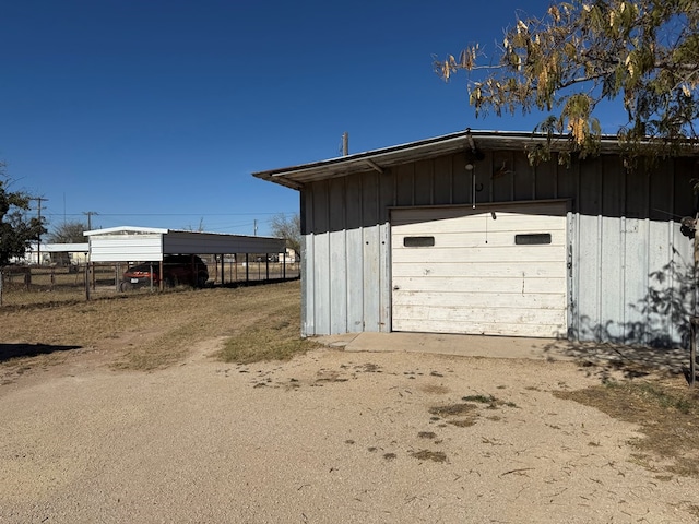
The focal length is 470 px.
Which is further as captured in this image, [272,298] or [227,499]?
[272,298]

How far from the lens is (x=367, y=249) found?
802 centimetres

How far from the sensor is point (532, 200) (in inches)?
282

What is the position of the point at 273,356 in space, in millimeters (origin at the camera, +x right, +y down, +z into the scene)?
(-1126, 1402, 6922)

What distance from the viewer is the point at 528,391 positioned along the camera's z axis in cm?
495

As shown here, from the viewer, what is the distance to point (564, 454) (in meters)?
3.44

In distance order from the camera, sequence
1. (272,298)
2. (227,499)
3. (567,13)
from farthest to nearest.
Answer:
(272,298) > (567,13) > (227,499)

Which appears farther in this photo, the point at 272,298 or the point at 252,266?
the point at 252,266

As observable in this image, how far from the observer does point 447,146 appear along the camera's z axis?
7.00 meters

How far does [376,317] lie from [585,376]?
11.3 feet

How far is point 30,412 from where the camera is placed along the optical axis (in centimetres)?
460

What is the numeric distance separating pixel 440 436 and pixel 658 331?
4714mm

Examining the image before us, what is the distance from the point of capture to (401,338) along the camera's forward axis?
7.47 metres

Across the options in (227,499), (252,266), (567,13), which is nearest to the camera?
(227,499)

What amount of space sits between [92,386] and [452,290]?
5342mm

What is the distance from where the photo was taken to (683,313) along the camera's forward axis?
6617 millimetres

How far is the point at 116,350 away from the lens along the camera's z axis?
7.96 m

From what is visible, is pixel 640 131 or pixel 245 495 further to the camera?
pixel 640 131

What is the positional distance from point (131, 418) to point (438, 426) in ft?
9.24

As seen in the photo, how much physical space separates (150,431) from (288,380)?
1.86 m

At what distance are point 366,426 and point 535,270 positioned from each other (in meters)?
4.43

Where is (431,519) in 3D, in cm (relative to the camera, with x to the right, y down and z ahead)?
(47, 148, 268)

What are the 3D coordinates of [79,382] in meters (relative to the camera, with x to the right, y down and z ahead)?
(-3.36, 1.50, 5.79)
